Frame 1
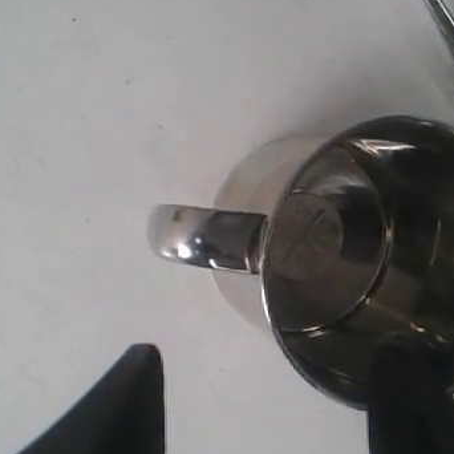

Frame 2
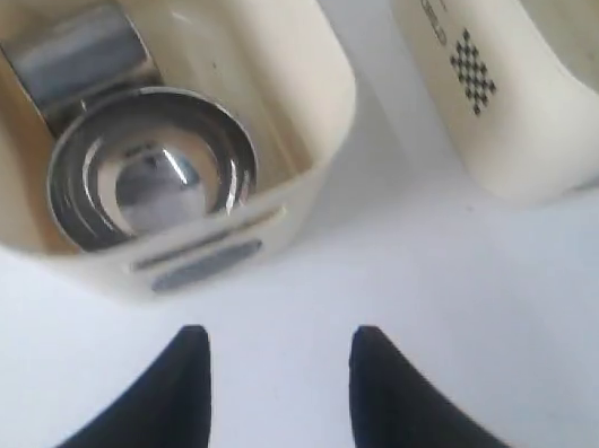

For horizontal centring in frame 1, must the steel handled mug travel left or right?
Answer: Left
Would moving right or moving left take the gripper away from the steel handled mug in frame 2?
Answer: Right
